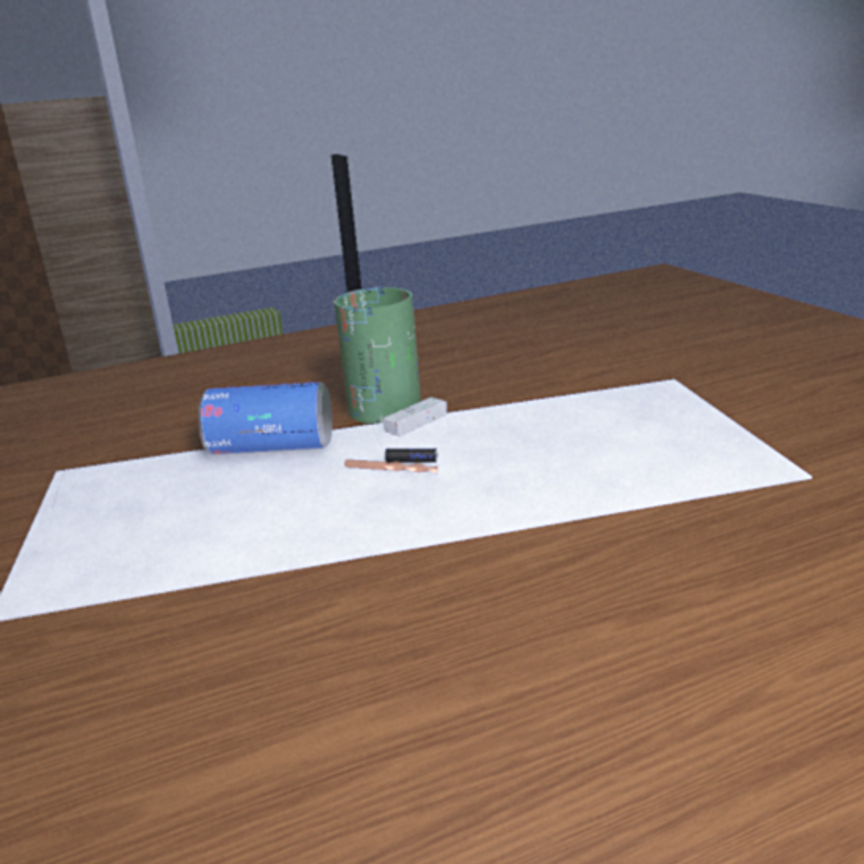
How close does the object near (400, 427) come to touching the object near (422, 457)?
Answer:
5cm
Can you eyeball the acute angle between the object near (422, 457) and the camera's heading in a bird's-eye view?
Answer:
81 deg
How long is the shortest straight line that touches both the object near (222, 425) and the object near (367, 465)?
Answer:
4cm
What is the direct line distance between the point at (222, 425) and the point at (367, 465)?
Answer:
15cm
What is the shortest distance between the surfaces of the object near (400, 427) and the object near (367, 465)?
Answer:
7cm
